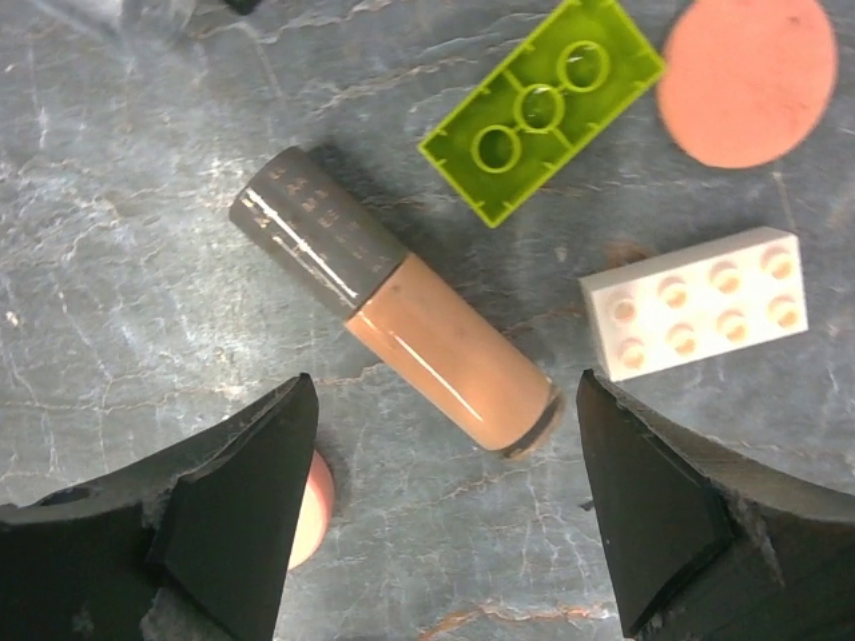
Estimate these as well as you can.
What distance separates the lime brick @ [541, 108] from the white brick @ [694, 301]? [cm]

7.4 centimeters.

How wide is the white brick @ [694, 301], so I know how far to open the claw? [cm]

3.5 centimeters.

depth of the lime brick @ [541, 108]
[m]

0.162 meters.

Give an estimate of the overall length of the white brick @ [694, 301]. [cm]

6.5 centimeters.

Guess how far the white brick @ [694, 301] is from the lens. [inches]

7.0 inches.

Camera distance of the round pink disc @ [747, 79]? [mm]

170 millimeters.

